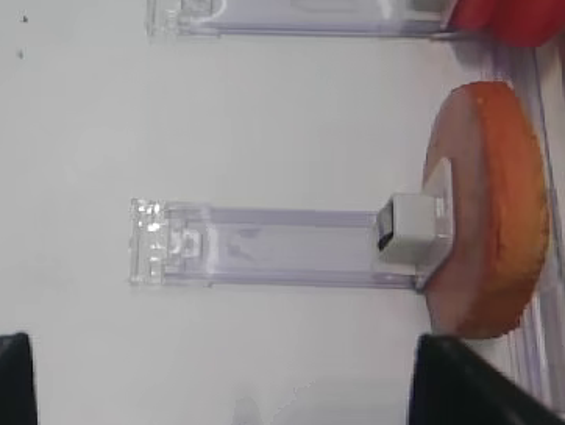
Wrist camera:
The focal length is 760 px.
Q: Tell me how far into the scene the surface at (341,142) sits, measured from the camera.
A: 35.9 centimeters or so.
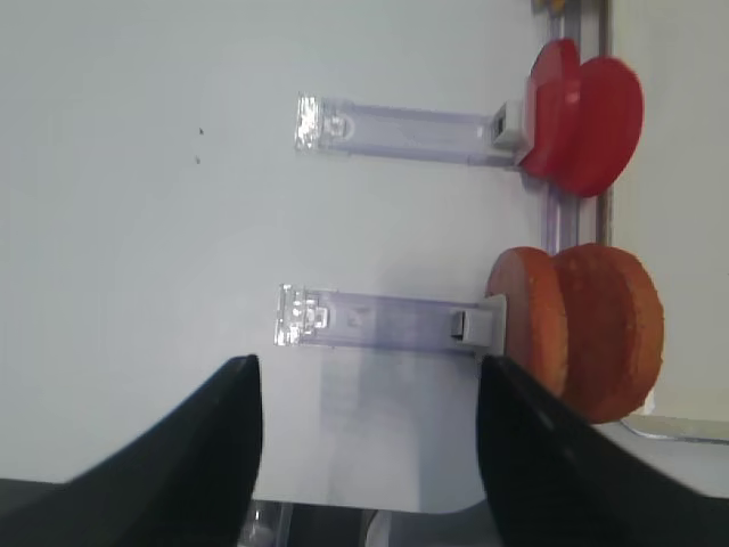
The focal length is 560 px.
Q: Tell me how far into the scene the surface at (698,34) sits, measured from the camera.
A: 39.4 centimeters or so.
